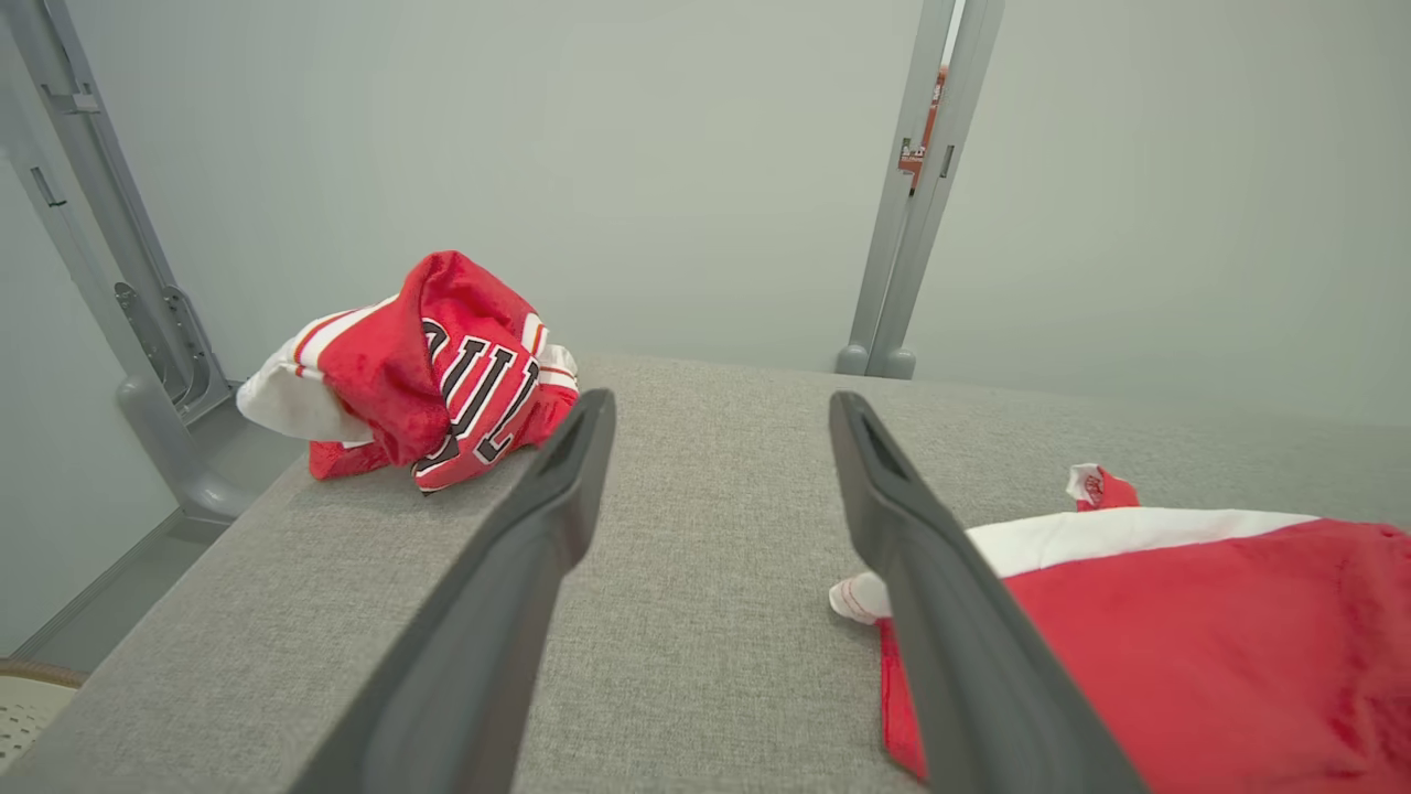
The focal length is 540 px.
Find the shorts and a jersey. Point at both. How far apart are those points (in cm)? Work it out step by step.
Shorts: at (1189, 618), depth ≈ 20.0 cm
Jersey: at (430, 369), depth ≈ 26.7 cm
Difference in the image plane ≈ 34.1 cm
Depth difference = 26.7 − 20.0 = 6.7 cm
Distance = √(difference in the image plane² + depth difference²) = √(34.1² + 6.7²) = 34.8 cm
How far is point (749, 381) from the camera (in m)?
0.404
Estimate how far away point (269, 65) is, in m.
0.597
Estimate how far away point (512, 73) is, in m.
0.586
